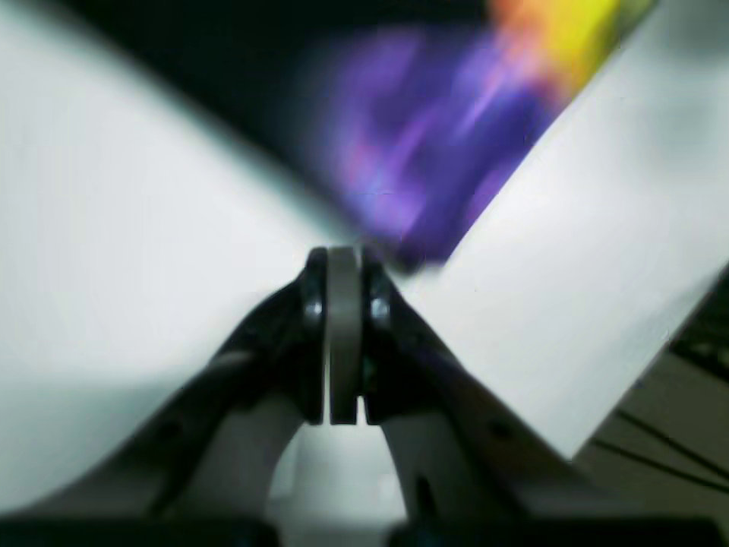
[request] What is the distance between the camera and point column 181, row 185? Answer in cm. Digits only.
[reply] 14.8
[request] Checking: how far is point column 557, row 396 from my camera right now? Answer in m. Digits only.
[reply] 0.155
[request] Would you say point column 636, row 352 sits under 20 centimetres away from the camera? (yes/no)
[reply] Yes
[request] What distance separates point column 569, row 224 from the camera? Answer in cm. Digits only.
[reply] 15.1
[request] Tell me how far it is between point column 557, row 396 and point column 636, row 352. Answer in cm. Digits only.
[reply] 3.2
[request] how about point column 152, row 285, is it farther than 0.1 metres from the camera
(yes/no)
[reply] Yes
